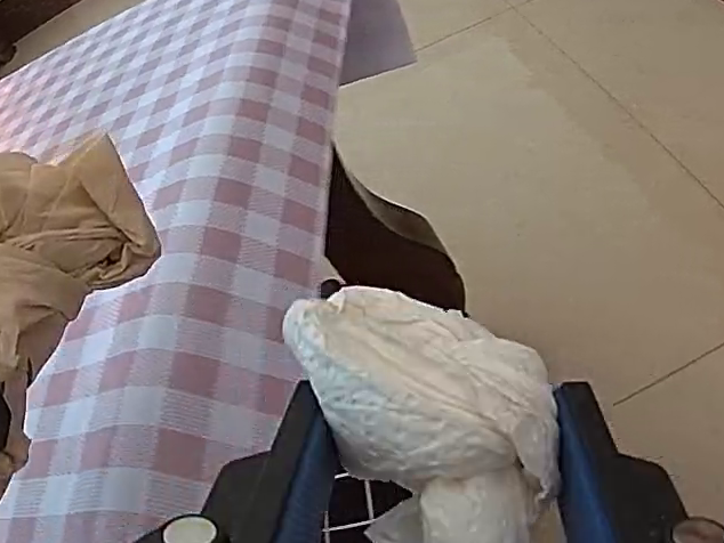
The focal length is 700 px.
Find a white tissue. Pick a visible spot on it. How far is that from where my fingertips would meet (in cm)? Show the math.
Where the fingertips would meet: pixel (442, 414), depth ≈ 12.9 cm
White tissue: pixel (433, 404), depth ≈ 9.8 cm
Ahead = object depth − fingertip depth = 9.8 − 12.9 = -3.1 cm
Right of the fingertips ≈ -0.2 cm
Down from the fingertips ≈ -1.0 cm
Distance = √(ahead² + right² + down²) = √((-3.1)² + (-0.2)² + (-1.0)²) = 3.3 cm
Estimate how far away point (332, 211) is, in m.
0.553
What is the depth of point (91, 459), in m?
0.187
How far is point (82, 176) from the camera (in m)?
0.153
